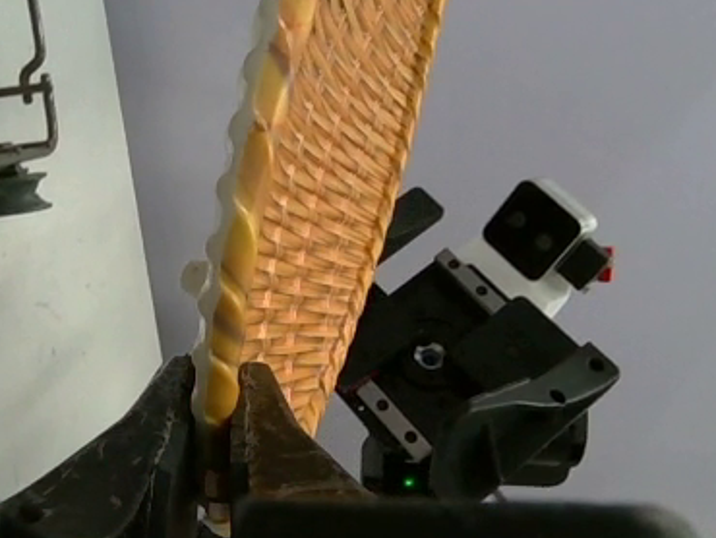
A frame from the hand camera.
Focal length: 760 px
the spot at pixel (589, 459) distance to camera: 0.82 m
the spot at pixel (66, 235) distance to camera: 0.55 m
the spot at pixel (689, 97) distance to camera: 0.72 m
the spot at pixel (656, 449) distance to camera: 0.82 m
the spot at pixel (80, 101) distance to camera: 0.59 m
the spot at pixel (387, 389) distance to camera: 0.38 m
